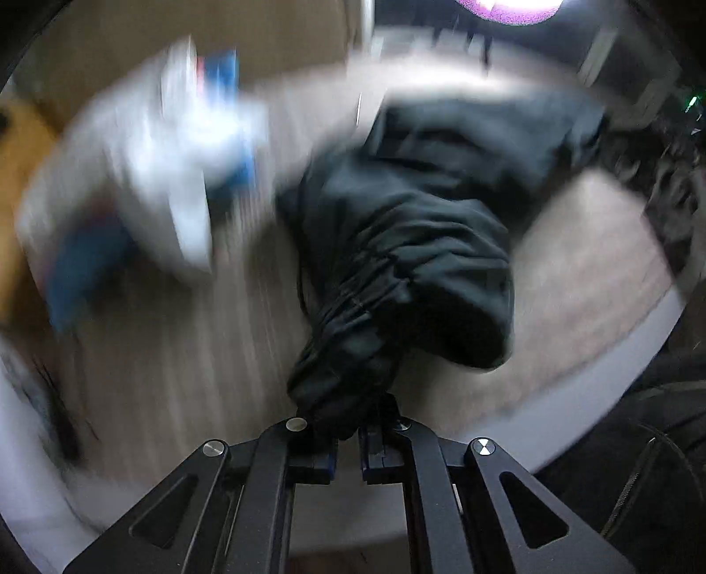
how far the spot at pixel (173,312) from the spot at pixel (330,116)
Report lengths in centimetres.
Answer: 31.9 cm.
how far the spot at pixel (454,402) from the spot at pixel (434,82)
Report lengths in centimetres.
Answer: 49.5 cm.
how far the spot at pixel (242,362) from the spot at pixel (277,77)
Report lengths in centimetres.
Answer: 45.2 cm.
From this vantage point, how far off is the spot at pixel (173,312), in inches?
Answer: 9.4 in.
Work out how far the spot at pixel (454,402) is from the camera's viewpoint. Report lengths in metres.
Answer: 0.204 m.
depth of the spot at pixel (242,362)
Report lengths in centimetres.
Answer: 22.2 cm.
